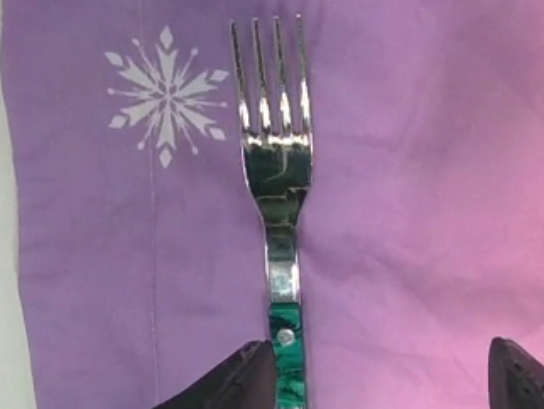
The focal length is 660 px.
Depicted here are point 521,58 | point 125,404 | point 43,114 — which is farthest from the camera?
point 125,404

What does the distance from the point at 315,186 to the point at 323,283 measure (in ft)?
0.119

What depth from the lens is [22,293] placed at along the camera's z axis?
0.839ft

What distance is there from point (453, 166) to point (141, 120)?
0.347ft

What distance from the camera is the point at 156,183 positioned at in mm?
237

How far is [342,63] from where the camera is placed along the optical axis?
0.218 meters

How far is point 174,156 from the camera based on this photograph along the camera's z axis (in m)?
0.233

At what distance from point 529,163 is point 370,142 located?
55 mm

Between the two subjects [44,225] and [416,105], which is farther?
[44,225]

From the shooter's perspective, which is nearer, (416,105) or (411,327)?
(416,105)

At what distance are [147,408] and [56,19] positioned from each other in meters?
0.146

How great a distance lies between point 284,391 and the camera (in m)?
0.254

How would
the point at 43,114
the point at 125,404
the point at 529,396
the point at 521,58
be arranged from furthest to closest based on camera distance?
the point at 125,404 > the point at 43,114 > the point at 521,58 > the point at 529,396

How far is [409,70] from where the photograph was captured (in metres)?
0.216

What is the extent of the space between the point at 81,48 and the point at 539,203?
0.525 feet

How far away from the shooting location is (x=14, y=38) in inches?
8.97

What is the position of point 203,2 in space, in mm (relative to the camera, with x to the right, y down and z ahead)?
(-20, -62, 218)

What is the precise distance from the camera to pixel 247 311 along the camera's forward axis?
0.248 meters

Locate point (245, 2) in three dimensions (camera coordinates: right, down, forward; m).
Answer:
(-0.007, -0.063, 0.217)

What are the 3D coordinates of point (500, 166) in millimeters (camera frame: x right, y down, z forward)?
(79, -13, 220)

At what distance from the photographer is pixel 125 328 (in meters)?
0.256

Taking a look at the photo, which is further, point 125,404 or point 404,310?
point 125,404

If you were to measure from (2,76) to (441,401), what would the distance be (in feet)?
0.638
